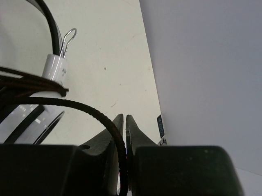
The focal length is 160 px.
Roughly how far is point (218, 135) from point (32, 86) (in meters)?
0.603

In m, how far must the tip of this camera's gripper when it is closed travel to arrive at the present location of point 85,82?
0.292

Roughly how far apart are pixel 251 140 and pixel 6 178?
0.635 m

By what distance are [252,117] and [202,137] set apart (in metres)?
0.196

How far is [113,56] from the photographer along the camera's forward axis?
47.0cm

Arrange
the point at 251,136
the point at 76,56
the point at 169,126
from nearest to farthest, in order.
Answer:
the point at 76,56 → the point at 251,136 → the point at 169,126

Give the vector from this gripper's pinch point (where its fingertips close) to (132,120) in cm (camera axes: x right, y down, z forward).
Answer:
(0.7, 0.0, -2.1)

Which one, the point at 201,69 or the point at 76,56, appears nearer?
the point at 76,56

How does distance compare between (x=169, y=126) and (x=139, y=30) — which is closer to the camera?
(x=139, y=30)

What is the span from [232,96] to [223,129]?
0.130 meters

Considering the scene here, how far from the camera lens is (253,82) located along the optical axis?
1.423ft

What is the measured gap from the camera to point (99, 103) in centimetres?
44.9

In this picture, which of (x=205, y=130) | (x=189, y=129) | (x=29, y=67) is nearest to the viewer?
(x=29, y=67)

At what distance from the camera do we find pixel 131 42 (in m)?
0.520

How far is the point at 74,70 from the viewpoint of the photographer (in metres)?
0.386

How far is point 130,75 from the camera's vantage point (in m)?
0.532

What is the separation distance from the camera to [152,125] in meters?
0.656

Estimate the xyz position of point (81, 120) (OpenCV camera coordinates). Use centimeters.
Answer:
(-12.8, 5.0, 41.3)

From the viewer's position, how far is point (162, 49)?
0.564m

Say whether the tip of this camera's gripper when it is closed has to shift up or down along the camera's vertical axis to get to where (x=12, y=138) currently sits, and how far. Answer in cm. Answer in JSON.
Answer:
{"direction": "down", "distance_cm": 2.0}

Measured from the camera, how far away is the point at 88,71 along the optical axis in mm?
414

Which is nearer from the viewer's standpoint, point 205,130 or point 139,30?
point 139,30

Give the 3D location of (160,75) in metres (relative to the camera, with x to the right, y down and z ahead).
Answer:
(0.111, -0.096, 0.620)

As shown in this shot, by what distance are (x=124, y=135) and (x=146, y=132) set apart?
54.6 centimetres

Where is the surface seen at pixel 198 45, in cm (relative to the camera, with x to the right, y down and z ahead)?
(20.5, -16.6, 48.3)

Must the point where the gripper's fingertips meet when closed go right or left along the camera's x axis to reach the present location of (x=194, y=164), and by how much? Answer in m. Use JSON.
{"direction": "right", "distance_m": 0.019}

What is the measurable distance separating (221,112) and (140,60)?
12.77 inches
